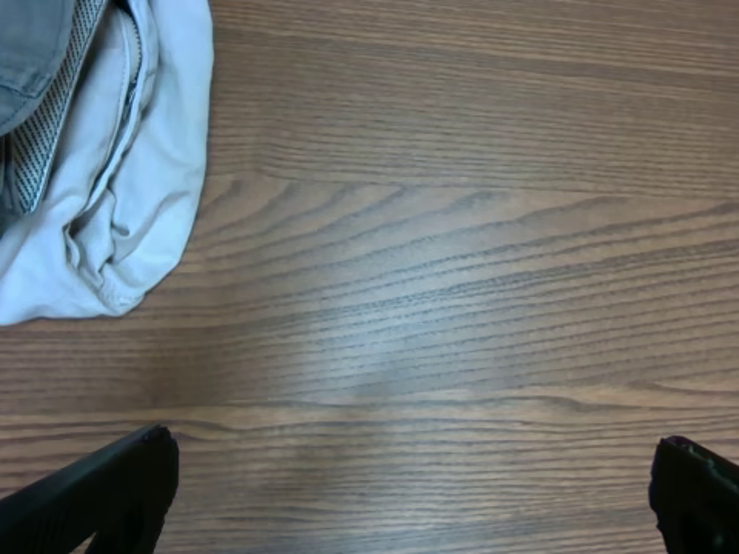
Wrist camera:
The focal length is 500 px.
Seen from the camera, of the spot at column 542, row 507 and the spot at column 722, row 523 the further one is the spot at column 542, row 507.
A string stretched from the spot at column 585, row 385 to the spot at column 542, row 507 would measure 8cm.
A string stretched from the spot at column 139, row 110 to the spot at column 305, row 311 would measure 13cm.
